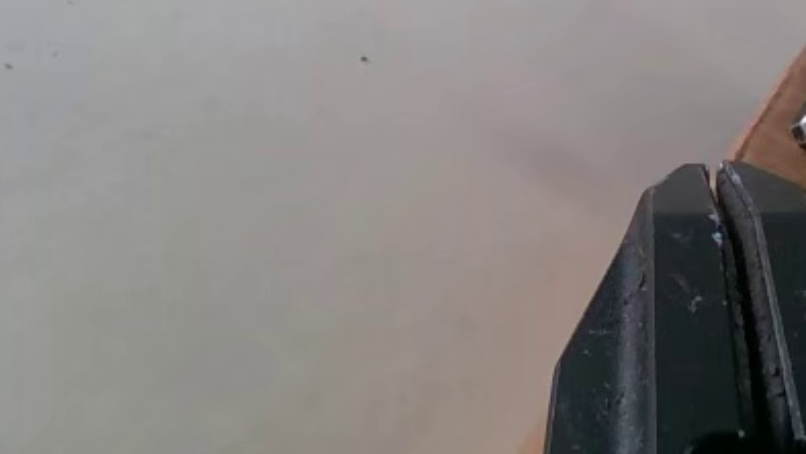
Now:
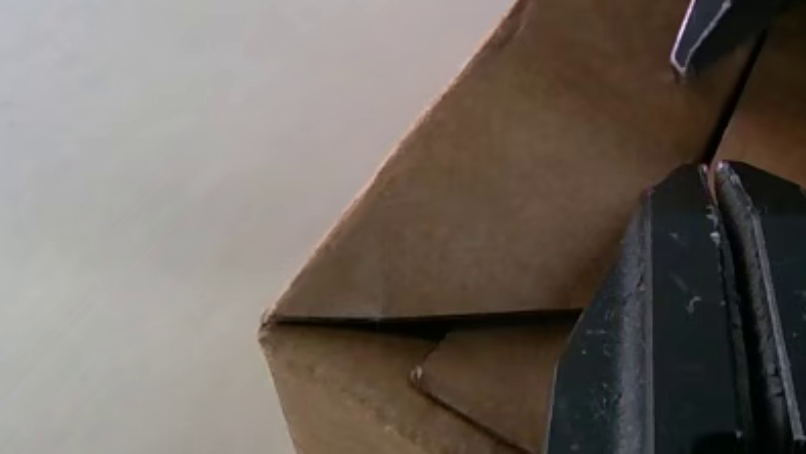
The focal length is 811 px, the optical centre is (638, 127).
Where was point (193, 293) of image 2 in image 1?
[308, 366]
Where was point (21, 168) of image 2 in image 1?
[146, 200]
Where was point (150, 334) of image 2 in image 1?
[263, 401]
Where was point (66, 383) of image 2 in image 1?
[175, 438]
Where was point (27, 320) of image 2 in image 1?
[140, 361]
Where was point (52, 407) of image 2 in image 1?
out of view
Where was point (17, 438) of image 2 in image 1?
out of view
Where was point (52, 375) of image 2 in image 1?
[162, 426]
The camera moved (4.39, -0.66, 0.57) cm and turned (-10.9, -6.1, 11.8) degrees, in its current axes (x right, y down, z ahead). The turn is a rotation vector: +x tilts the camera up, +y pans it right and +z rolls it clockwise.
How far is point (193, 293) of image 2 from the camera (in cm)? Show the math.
Same point in image 1: (308, 366)
Lens distortion: small
Without the rotation = (308, 366) rotated by (10.9, 6.1, -11.8) degrees = (452, 250)
Shift in x = 452 - 193 = 259 px
Pixels from centre = 452 - 638 = -186 px
Depth = (focal length * move right - pixels from centre * move ahead) / shift = (811 * 4.39 - (-186) * 0.57) / 259 = (3560.29 - (-106.02)) / 259 = 3666.31 / 259 = 14.2 cm
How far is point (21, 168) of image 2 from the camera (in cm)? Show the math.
Same point in image 1: (146, 200)
Lens distortion: too large to triangulate
Depth by eye ≈ 14.8 cm
